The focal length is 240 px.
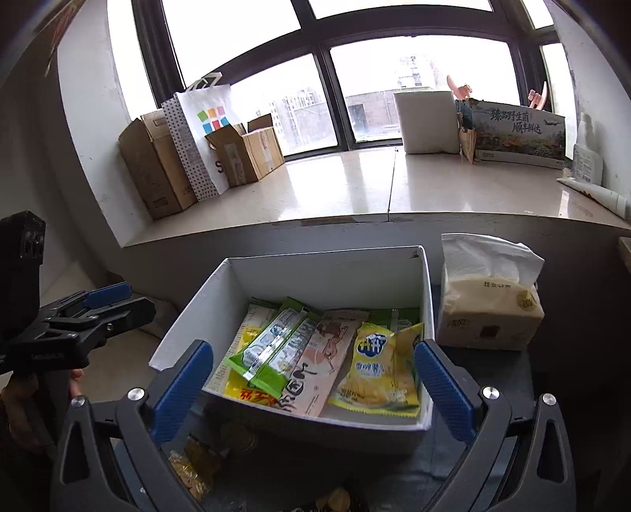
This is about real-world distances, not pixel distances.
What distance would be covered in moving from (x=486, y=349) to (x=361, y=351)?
0.587ft

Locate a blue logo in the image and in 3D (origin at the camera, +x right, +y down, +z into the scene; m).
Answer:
(372, 345), at (0.062, 0.073, 0.232)

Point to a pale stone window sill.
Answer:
[454, 185]

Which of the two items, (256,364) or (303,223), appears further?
(303,223)

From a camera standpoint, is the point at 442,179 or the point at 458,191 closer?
the point at 458,191

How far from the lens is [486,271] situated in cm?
22.7

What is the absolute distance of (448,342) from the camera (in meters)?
0.265

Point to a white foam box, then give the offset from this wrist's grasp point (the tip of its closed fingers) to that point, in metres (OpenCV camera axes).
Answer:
(428, 122), offset (0.304, -0.428, 0.360)

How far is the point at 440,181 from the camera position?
382 millimetres

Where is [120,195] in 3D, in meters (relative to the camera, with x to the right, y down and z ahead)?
(-0.729, -0.297, 0.678)

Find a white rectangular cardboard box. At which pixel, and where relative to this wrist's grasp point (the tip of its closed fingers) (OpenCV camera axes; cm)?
[327, 272], offset (2.1, -3.7, 19.5)

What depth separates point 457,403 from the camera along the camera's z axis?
6.4 cm

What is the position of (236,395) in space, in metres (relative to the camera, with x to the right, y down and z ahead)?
(-0.089, 0.146, 0.253)

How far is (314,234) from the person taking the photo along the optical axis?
1.294ft

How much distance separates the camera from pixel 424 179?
1.323 feet

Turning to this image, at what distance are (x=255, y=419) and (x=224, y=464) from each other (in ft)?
0.371

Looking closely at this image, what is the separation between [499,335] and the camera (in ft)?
0.718

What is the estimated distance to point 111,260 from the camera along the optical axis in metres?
0.843

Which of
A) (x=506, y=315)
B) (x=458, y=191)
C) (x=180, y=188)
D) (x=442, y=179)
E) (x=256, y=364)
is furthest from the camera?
(x=180, y=188)

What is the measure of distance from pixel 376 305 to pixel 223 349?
0.241 metres

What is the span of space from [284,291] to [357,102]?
72.6cm
